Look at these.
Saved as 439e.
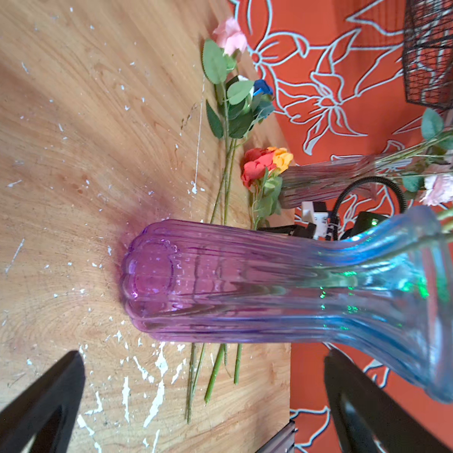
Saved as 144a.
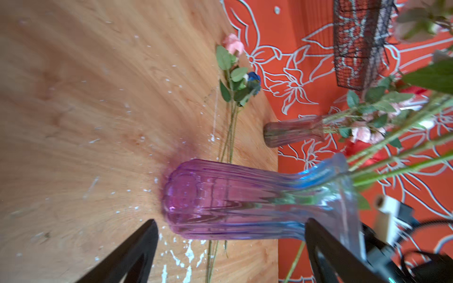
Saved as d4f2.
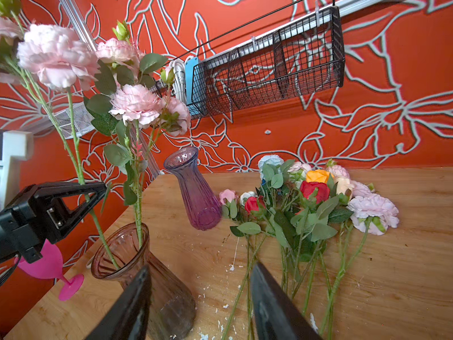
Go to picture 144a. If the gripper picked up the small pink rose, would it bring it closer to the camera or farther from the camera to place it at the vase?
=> Closer
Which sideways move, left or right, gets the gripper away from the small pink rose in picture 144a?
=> Left
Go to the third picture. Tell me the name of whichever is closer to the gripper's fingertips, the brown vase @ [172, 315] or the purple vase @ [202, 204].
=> The brown vase
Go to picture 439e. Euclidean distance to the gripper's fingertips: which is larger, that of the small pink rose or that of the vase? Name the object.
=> The small pink rose
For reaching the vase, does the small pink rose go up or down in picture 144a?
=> Down
